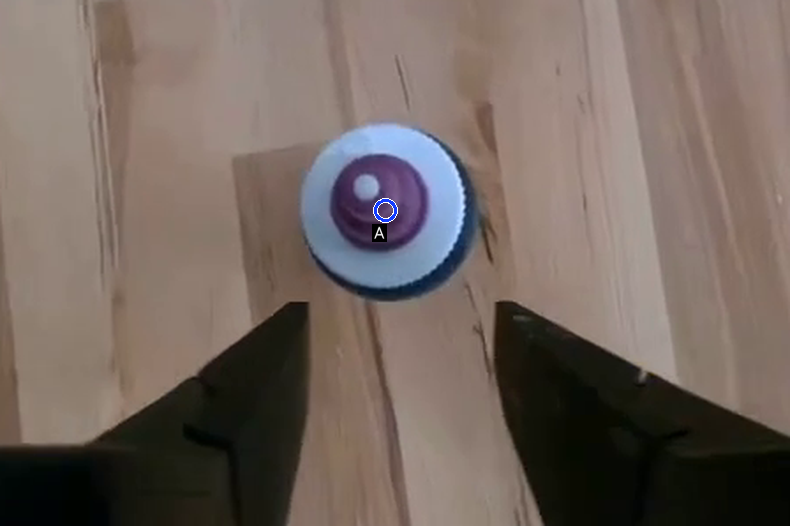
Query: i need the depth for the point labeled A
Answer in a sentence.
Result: Along the camera's viewing axis, the point labeled A is 3.4 inches out.
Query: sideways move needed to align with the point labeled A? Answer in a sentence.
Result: The arm's lateral step to align the jaws with the point labeled A is 0.2 inches to the left.
